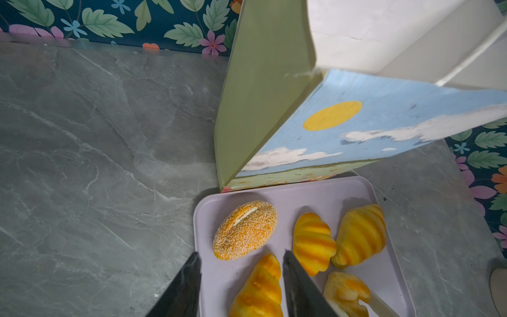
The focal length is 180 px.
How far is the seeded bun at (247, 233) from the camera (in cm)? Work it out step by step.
Physical span ~ 6.2 cm
Endpoints: (228, 215), (260, 246)
Span in the image = sqrt((260 - 228)**2 + (246 - 215)**2) = 45 px
Depth = focal length * physical span / span in the image = 180 * 6.2 / 45 = 24.8 cm
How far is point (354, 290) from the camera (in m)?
0.273
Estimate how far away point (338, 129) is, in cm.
11.7
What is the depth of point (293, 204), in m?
0.336
